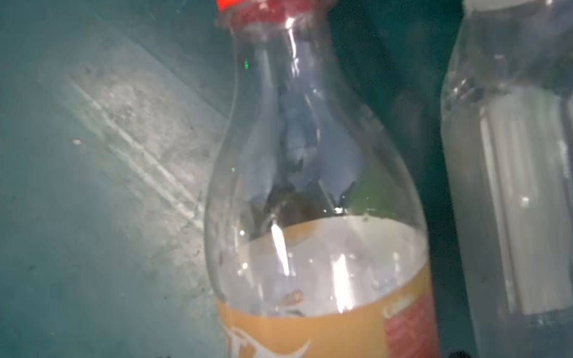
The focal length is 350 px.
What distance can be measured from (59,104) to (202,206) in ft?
0.21

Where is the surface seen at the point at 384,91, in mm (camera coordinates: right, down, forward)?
(36, -30, 127)

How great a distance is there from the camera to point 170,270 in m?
0.15

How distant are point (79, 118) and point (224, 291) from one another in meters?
0.10

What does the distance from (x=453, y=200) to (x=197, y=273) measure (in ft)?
0.34

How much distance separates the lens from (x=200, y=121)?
13.4 cm

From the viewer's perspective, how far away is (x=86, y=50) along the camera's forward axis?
13.3cm

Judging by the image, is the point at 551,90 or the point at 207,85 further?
the point at 207,85

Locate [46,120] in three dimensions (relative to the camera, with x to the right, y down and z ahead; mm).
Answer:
(-92, -21, 139)

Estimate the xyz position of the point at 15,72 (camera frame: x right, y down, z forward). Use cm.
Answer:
(-10.2, -3.8, 13.6)

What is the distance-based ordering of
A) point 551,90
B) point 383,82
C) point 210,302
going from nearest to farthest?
1. point 551,90
2. point 383,82
3. point 210,302

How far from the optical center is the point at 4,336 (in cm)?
15.8

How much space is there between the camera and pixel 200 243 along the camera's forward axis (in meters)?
0.14

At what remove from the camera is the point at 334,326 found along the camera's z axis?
0.234 feet

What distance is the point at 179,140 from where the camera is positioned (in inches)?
5.35

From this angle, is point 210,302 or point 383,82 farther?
point 210,302

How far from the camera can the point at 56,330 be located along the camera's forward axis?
15.5 cm

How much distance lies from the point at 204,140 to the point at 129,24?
47 mm

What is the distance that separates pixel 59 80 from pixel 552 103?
0.16 metres

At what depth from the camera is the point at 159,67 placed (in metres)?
0.13

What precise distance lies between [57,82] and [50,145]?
0.076 ft

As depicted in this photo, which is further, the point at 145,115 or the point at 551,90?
the point at 145,115

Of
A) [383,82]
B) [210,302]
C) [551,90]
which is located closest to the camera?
[551,90]
